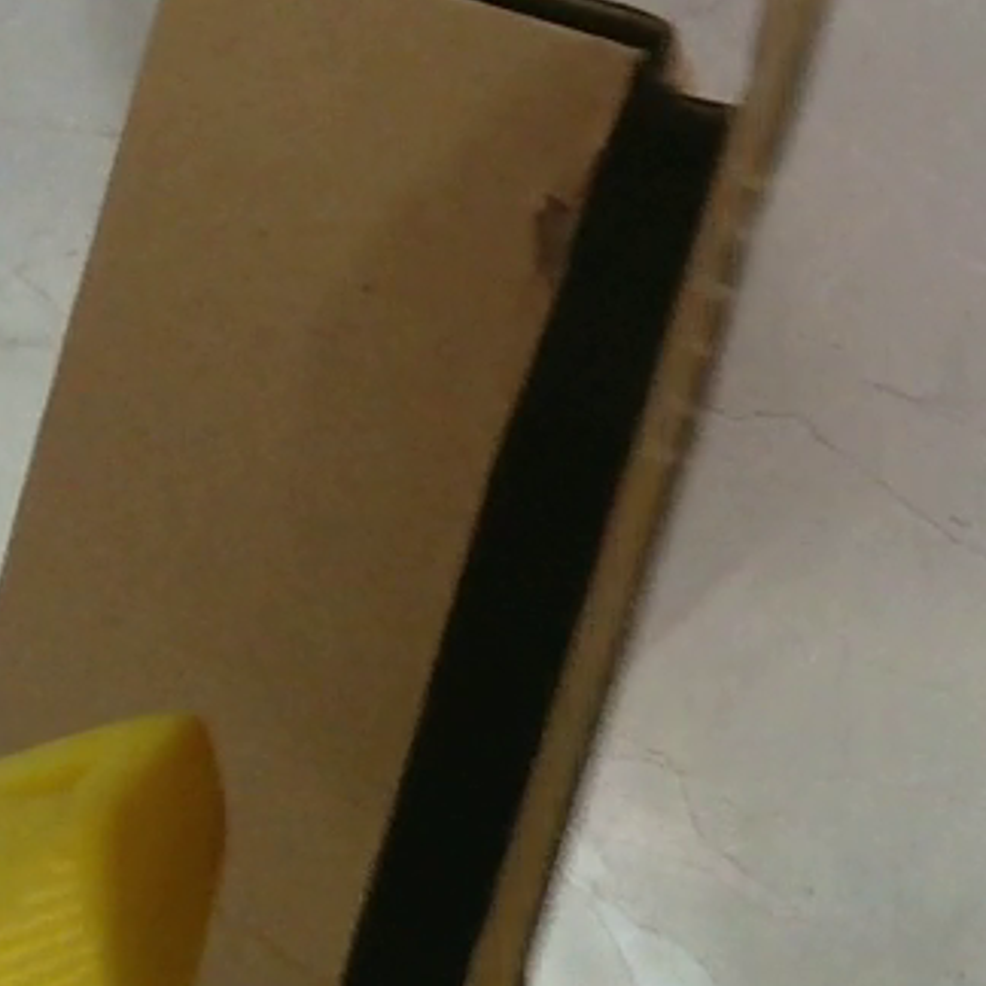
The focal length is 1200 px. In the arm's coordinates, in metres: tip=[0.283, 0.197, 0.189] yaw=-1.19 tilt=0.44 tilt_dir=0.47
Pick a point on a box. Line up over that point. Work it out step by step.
Box: at (345, 503)
Going straight down, the gripper lands at: (648, 463)
Error right in the image ≈ -0.026 m
Error up in the image ≈ 0.018 m (measured in the arm's xy plane; from this camera angle, the point appears below the landing spot)
Image right, in the arm's axes = (cos(yaw), sin(yaw)) = (cos(-1.19), sin(-1.19)) = (0.372, -0.928)
Image up, in the arm's axes = (-sin(yaw), cos(yaw)) = (0.928, 0.372)
Move = error right · image right + error up · image up = -0.026 · (0.372, -0.928) + 0.018 · (0.928, 0.372) = (0.007, 0.031) m
New position = tip + move = (0.283, 0.197) + (0.007, 0.031) = (0.290, 0.228) m
Length of the move = √(0.007² + 0.031²) = 0.032 m
Lined up before the move (within 0.02 m)? 0.032 ≥ 0.02, so no
